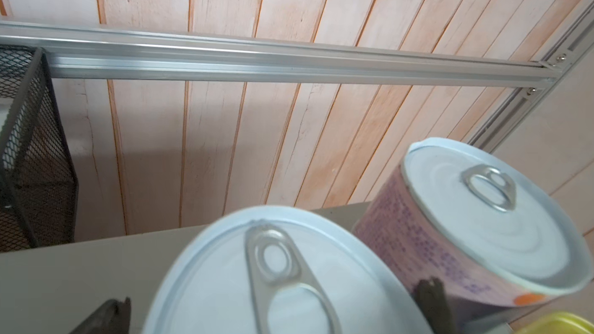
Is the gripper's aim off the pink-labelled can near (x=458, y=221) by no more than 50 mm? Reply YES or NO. NO.
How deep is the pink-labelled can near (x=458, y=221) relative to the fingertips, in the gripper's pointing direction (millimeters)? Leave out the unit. 24
